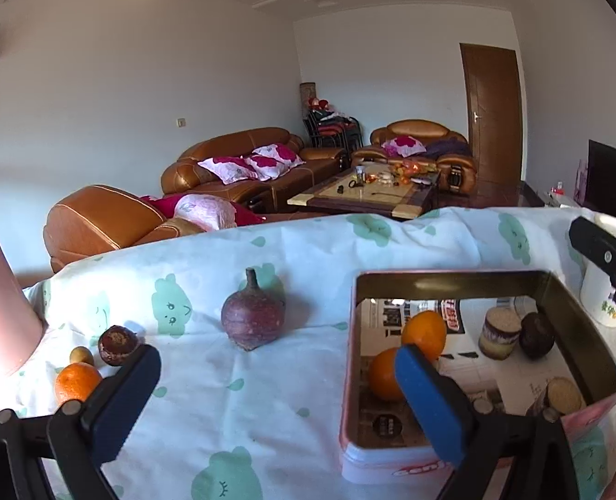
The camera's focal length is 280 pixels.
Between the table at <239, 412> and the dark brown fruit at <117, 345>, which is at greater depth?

the dark brown fruit

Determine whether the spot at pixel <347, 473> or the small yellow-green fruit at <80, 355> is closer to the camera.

the spot at pixel <347, 473>

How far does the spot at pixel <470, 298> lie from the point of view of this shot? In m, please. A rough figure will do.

0.23 m

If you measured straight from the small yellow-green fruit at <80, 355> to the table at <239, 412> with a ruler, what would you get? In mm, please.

164 mm

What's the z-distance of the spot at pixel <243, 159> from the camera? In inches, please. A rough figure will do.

97 in

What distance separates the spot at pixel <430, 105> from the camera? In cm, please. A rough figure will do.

349 cm

